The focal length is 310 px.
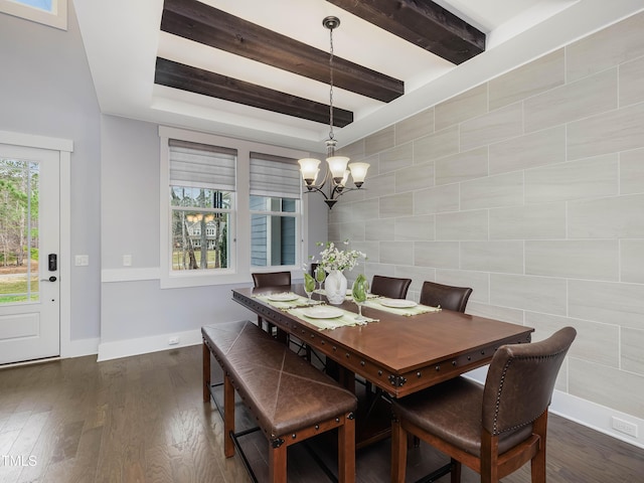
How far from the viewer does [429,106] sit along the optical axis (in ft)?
10.9

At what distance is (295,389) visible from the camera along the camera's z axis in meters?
1.56

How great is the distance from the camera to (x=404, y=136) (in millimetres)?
3623

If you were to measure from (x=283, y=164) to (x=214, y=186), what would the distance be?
1.06 m

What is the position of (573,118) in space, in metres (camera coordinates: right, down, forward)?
(1.84, -0.90, 2.27)

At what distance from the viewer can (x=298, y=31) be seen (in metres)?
2.35

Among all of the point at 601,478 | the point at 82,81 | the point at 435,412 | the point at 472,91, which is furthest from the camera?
the point at 82,81

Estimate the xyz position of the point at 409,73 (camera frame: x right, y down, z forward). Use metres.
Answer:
(0.83, -1.60, 2.96)

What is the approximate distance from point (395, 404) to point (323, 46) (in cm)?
263

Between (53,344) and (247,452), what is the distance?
2891mm

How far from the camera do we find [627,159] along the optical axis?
2023 millimetres

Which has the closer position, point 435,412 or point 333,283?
point 435,412

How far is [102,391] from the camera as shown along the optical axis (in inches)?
106

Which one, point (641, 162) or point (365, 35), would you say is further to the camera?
point (365, 35)

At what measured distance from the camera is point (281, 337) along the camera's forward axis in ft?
10.6

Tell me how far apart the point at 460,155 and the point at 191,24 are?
250 centimetres

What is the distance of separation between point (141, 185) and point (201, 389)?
7.77 ft

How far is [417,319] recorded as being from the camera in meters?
1.96

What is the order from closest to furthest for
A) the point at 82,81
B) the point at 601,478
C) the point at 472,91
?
the point at 601,478
the point at 472,91
the point at 82,81

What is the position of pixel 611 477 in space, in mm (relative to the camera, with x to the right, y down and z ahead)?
(1607, 1311, 1724)

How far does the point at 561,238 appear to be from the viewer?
2326mm

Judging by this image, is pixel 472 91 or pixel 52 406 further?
pixel 472 91

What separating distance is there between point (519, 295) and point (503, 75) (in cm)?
188
